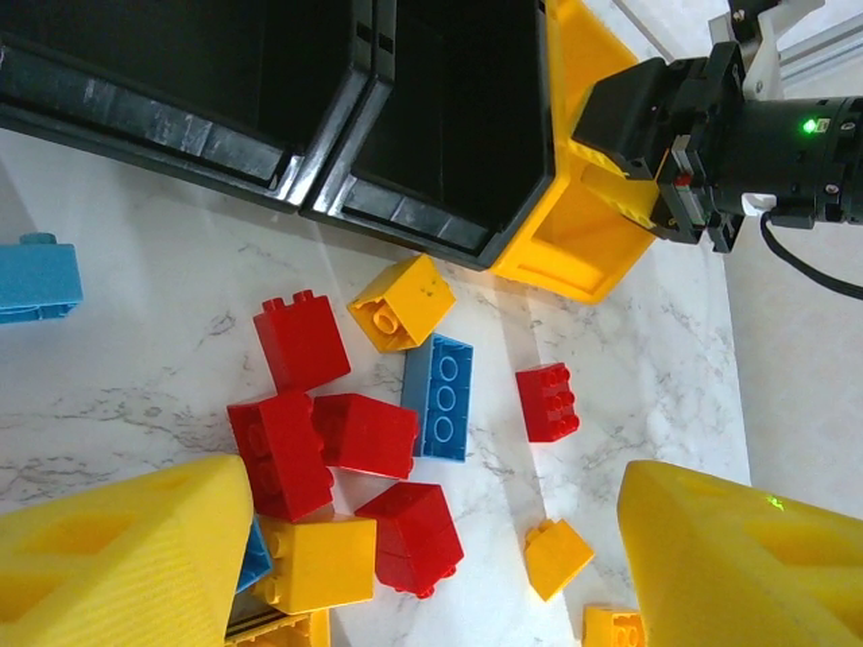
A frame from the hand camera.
the blue brick seen at 438,367 width (real) (centimetres): 3.6
the yellow brick seen at 409,299 observed depth (centimetres): 25.7
3D dist the blue brick seen at 438,367 to the yellow brick seen at 409,299 (centimetres): 4.2
physical length of the blue brick seen at 438,367 (centimetres): 6.2
